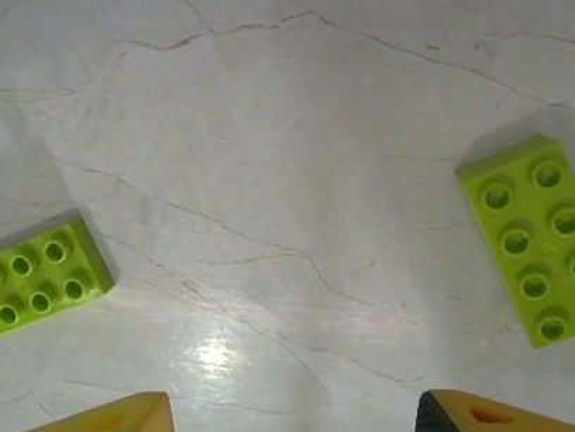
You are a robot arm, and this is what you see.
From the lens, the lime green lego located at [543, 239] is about 18 cm away.
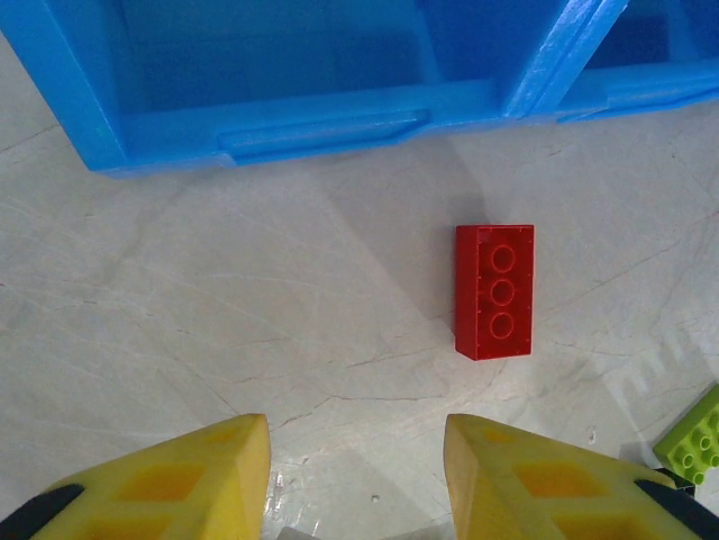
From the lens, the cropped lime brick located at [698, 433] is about 27 cm away.
